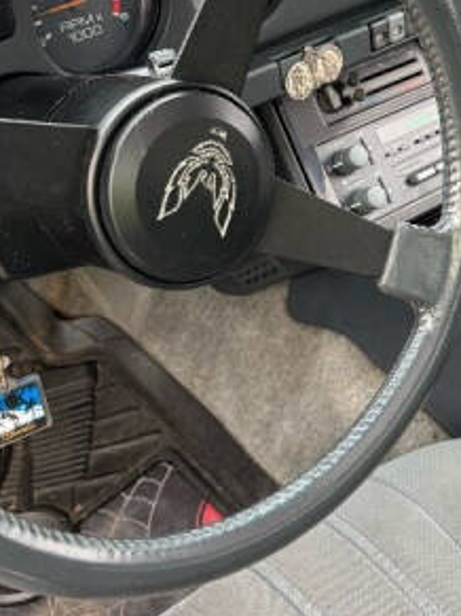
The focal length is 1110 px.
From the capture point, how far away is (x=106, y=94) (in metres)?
0.83

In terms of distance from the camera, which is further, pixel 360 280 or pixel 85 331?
pixel 85 331

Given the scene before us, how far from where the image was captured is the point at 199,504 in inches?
72.1

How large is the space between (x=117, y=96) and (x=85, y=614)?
3.54 ft

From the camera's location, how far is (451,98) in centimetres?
87

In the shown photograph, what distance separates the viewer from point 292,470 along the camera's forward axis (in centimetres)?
183

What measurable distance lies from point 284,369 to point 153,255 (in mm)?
1075

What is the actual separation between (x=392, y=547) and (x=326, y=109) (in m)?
0.66

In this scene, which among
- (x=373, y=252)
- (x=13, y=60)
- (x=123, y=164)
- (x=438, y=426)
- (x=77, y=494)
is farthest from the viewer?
(x=77, y=494)

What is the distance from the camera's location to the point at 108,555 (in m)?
0.75

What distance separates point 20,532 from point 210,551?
5.4 inches

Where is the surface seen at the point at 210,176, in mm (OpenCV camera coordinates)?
(-14, -94, 792)

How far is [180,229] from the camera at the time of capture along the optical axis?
80 cm

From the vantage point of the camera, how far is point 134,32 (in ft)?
4.08

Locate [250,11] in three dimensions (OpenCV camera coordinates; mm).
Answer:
(14, -218, 804)

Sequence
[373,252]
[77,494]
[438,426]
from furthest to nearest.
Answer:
[77,494] → [438,426] → [373,252]

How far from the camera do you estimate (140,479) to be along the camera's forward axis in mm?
1859

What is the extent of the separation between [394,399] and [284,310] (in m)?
0.95

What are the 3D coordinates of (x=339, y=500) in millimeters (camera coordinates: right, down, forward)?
(83, 145, 856)

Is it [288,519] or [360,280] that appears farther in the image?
[360,280]

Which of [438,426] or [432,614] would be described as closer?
[432,614]

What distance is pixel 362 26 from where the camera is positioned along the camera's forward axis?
1.45 meters

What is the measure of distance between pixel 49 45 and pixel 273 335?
32.0 inches
